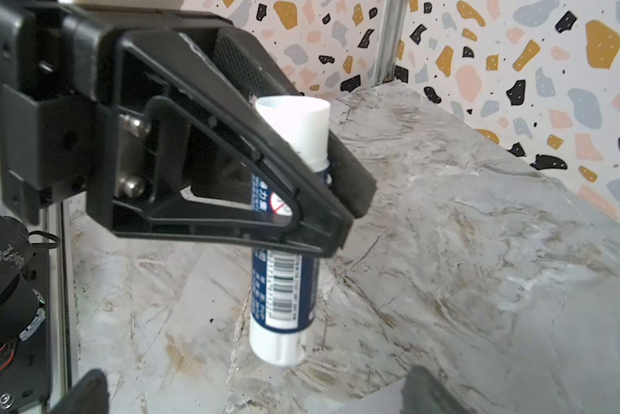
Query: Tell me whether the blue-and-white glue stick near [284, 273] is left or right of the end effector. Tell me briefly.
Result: Right, as far as I can tell.
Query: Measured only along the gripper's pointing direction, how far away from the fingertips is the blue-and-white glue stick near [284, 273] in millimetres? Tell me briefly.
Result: Still 34 mm.
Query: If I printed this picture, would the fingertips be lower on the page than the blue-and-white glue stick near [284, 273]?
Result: Yes.
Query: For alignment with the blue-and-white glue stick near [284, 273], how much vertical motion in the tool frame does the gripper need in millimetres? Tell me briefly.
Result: Nudge it 5 mm up.
